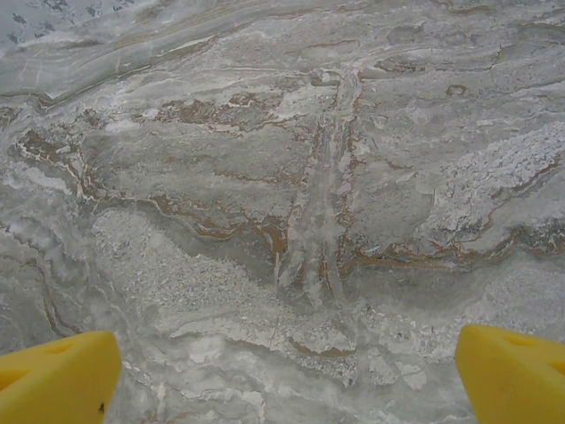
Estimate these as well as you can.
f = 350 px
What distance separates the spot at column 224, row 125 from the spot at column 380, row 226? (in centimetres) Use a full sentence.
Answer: The distance of the spot at column 224, row 125 from the spot at column 380, row 226 is about 16.0 centimetres.
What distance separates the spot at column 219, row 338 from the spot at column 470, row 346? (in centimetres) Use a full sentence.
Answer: The distance of the spot at column 219, row 338 from the spot at column 470, row 346 is about 16.8 centimetres.
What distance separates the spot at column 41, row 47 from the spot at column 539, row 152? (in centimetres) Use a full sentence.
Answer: The distance of the spot at column 41, row 47 from the spot at column 539, row 152 is about 53.6 centimetres.
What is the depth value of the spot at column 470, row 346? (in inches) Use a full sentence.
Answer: The spot at column 470, row 346 lies at roughly 3.4 inches from the camera.
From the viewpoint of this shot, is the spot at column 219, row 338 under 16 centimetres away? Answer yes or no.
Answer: No.
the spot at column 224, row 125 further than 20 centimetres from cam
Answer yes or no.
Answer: Yes.
